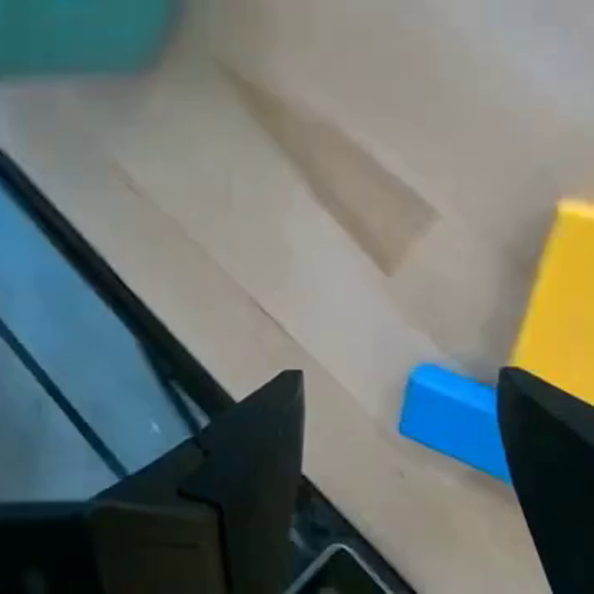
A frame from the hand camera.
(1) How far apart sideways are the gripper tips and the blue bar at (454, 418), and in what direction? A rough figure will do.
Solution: 2cm right
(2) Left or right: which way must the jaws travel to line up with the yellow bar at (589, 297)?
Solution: right
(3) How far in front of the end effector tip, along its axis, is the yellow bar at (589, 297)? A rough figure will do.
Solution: 4cm
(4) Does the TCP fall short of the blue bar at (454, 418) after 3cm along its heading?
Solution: yes
